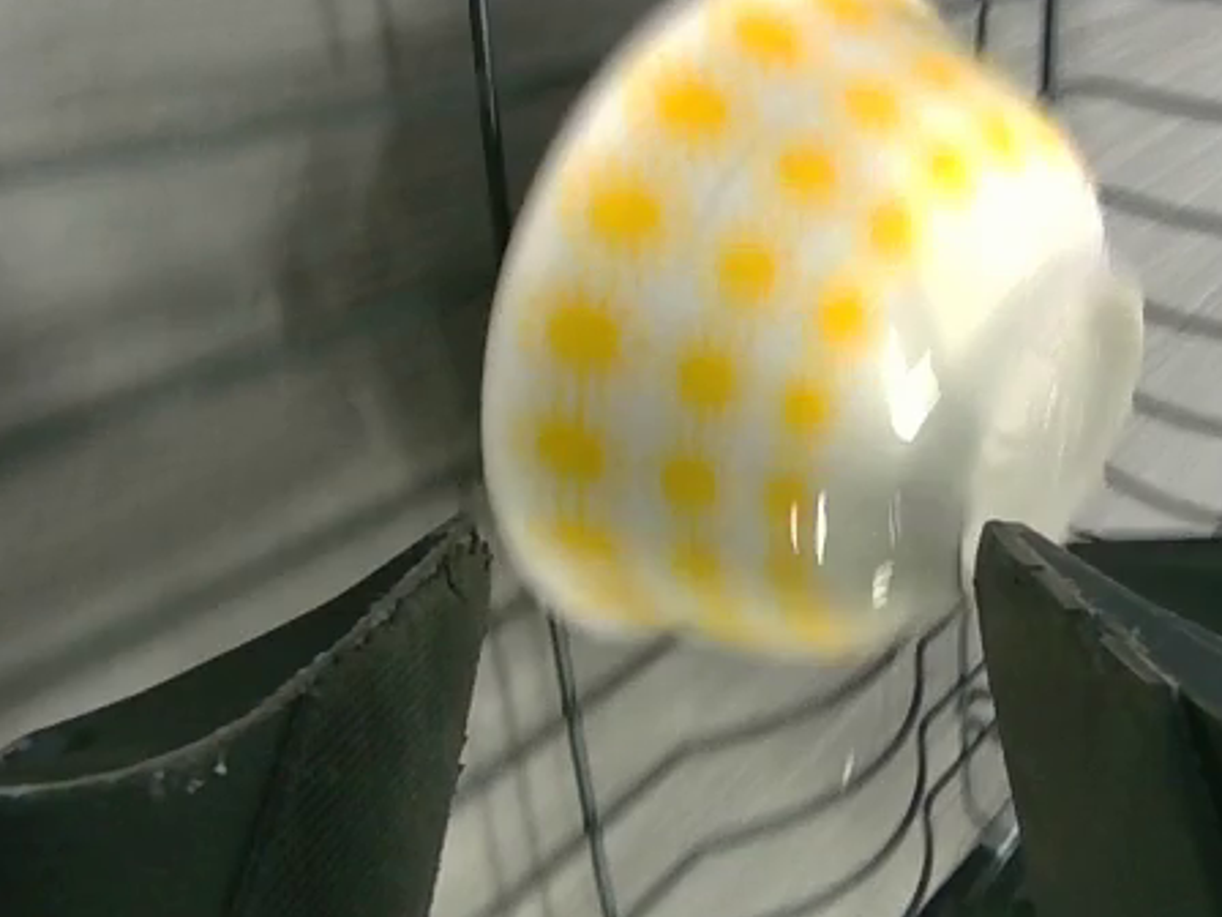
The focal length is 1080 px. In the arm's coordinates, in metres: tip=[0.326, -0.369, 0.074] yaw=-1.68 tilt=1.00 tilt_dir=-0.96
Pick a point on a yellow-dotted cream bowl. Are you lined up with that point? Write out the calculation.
Yellow-dotted cream bowl: pixel (814, 326)
Going straight down, the gripper lands at: (742, 538)
Offset right in the image ≈ 0.002 m
Offset up in the image ≈ 0.031 m
Image right, in the arm's axes = (cos(yaw), sin(yaw)) = (cos(-1.68), sin(-1.68)) = (-0.109, -0.994)
Image up, in the arm's axes = (-sin(yaw), cos(yaw)) = (0.994, -0.109)
Move = offset right × image right + offset up × image up = 0.002 × (-0.109, -0.994) + 0.031 × (0.994, -0.109) = (0.031, -0.005) m
Goal = tip + move = (0.326, -0.369) + (0.031, -0.005) = (0.357, -0.374) m
Length of the move = √(0.031² + (-0.005)²) = 0.031 m
Lined up (within 0.02 m)? 0.031 ≥ 0.02, so no
